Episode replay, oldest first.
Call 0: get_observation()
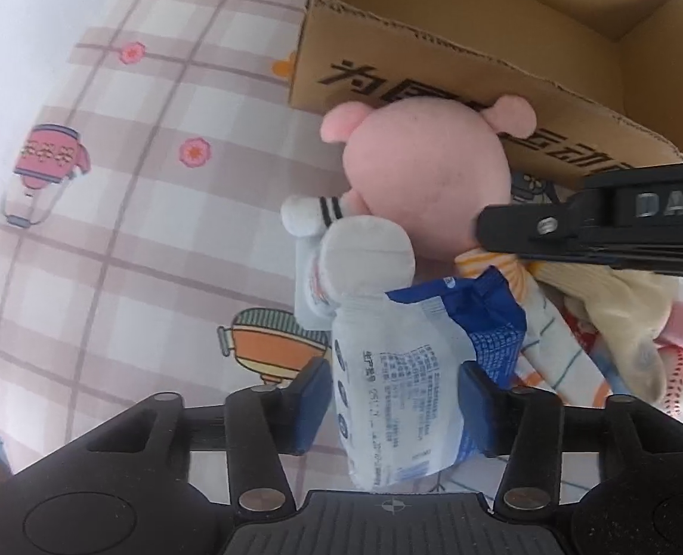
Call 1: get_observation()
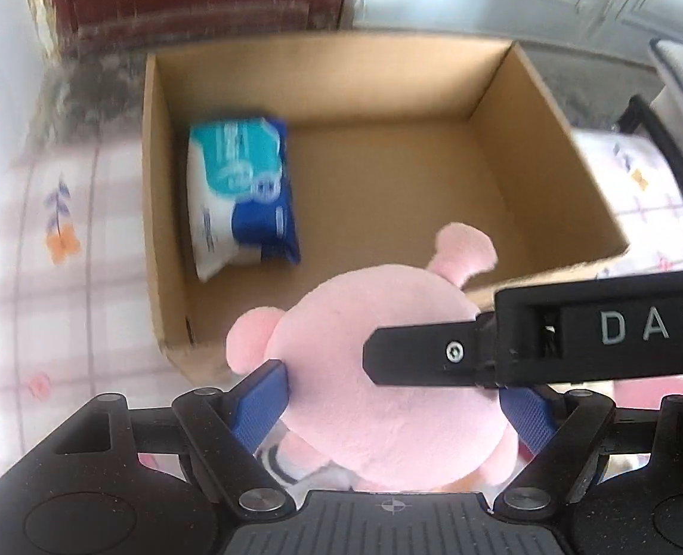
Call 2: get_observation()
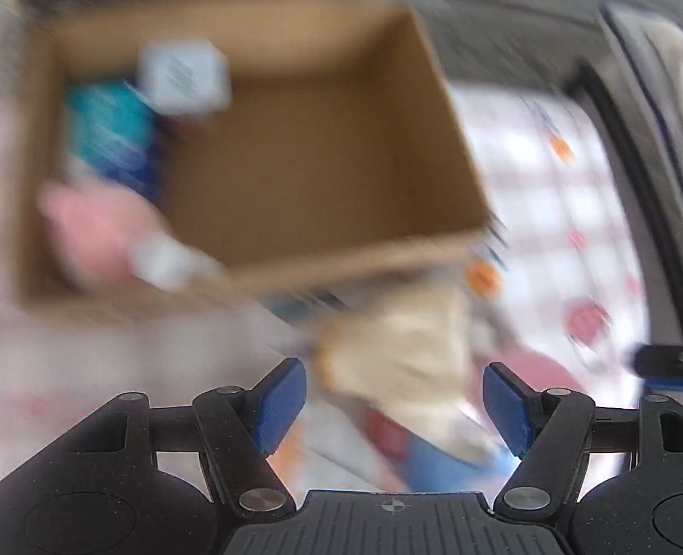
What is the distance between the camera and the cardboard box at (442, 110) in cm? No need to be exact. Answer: 31 cm
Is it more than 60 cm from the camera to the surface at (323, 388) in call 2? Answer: no
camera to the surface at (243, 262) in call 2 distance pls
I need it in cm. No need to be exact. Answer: 34 cm
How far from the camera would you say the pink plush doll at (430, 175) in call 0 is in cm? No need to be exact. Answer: 22 cm
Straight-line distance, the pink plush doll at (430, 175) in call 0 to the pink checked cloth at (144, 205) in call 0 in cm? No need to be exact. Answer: 17 cm
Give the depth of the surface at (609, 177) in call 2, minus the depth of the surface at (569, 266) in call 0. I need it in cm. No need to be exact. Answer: 21 cm
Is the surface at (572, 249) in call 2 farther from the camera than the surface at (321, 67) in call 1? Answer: yes
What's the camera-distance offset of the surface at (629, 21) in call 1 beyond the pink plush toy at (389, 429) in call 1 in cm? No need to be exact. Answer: 97 cm
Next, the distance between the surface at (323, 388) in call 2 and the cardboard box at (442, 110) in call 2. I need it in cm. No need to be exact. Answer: 22 cm
